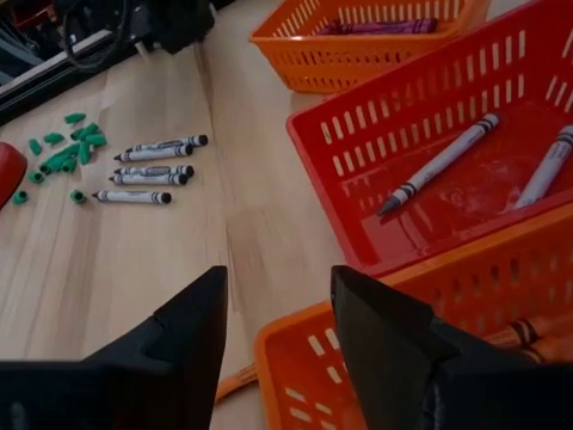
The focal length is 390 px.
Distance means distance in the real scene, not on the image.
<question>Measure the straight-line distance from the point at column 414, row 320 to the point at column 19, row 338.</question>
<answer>About 29.7 cm.</answer>
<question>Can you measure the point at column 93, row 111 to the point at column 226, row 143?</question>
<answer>About 24.5 cm.</answer>
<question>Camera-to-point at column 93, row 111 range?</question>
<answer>About 46.2 cm.</answer>
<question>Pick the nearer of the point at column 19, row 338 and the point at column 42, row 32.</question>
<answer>The point at column 19, row 338.</answer>
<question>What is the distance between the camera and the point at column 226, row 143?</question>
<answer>About 32.3 cm.</answer>
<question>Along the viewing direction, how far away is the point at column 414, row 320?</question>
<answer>About 7.5 cm.</answer>
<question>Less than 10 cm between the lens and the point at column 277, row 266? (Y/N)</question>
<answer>N.</answer>
